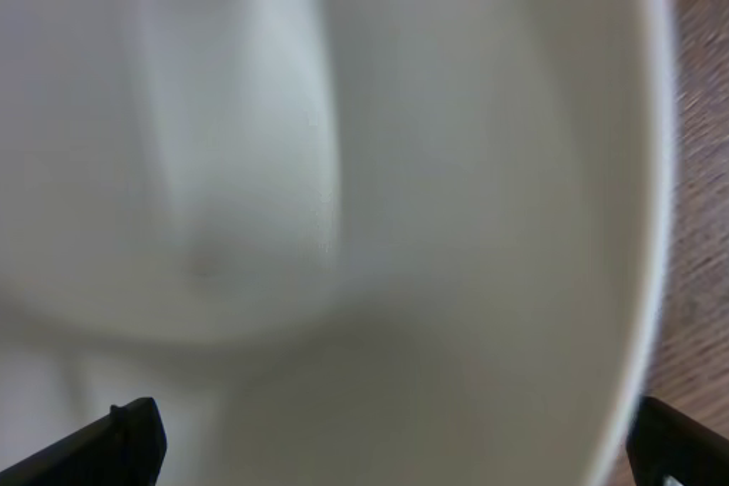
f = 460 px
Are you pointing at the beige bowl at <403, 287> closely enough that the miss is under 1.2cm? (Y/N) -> N
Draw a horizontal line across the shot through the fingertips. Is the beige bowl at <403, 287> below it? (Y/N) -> N
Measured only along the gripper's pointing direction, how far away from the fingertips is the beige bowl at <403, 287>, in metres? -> 0.017m
